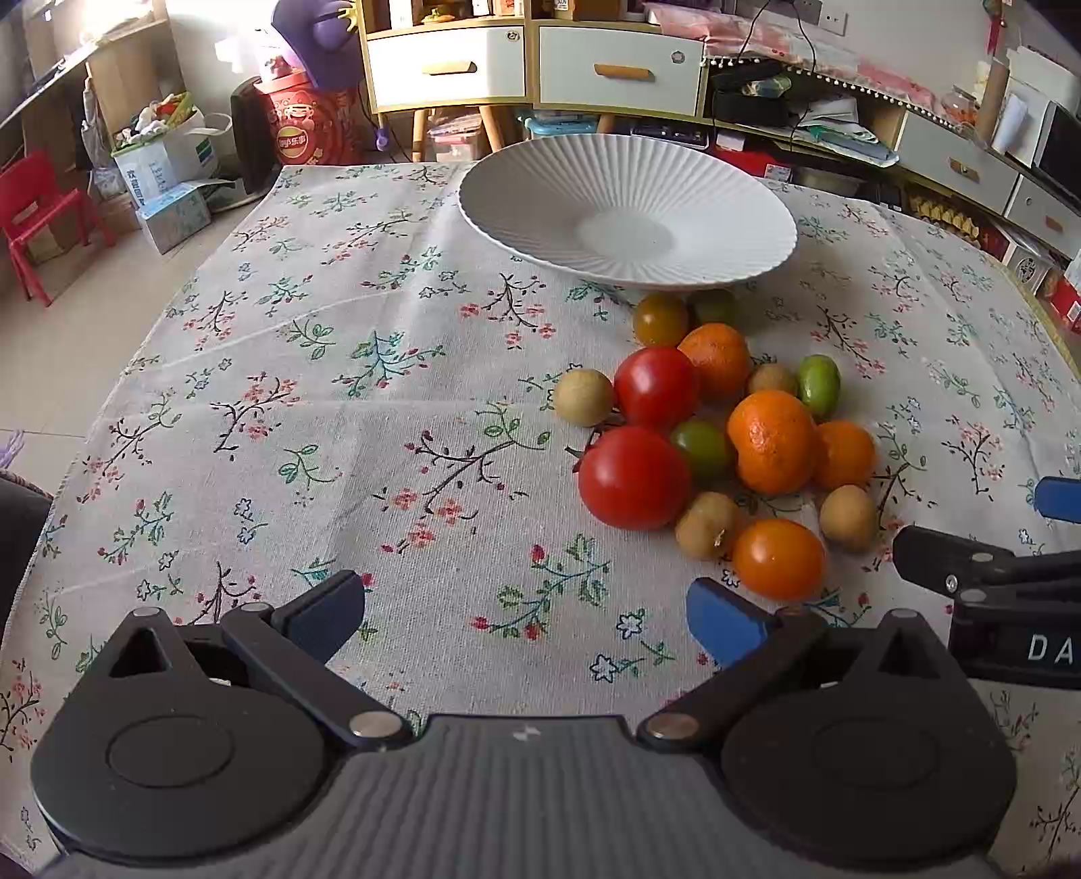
<question>What's the actual width across the red tomato located at [632, 477], in centimeters? Use a full sentence.</question>
<answer>For the red tomato located at [632, 477], the width is 3.9 centimeters.</answer>
<question>Planning a pinch grasp on the small tan fruit located at [583, 398]: how wide is it, in centimeters? Use a full sentence.</question>
<answer>The true width of the small tan fruit located at [583, 398] is 2.5 centimeters.</answer>
<question>Does the small tan fruit located at [583, 398] or the white ribbed plate located at [613, 209] sit farther from the camera? Use a full sentence.</question>
<answer>Between the white ribbed plate located at [613, 209] and the small tan fruit located at [583, 398], the one that lies farther from the camera is the white ribbed plate.</answer>
